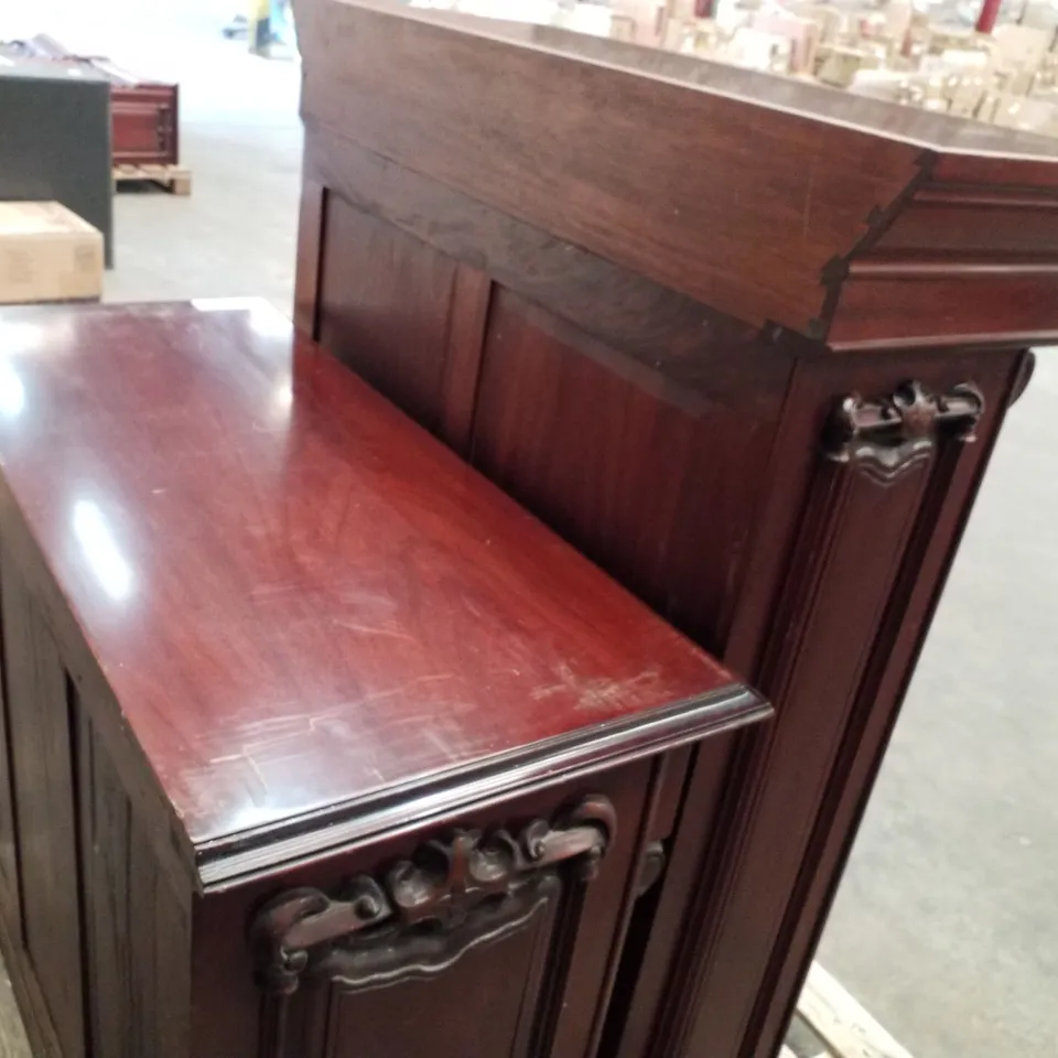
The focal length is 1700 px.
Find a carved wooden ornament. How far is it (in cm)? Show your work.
Location: (425, 905)
Endpoints: (257, 964), (614, 832)
Span in pixels = sqrt((614 - 257)**2 + (964 - 832)**2) = 381 px
True span ~ 30.0 cm
Distance = focal length * true span / span in pixels = 1700 * 30.0 / 381 = 133.9 cm
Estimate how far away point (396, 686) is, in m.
1.372
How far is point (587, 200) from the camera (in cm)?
154.3
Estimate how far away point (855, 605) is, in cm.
156.7
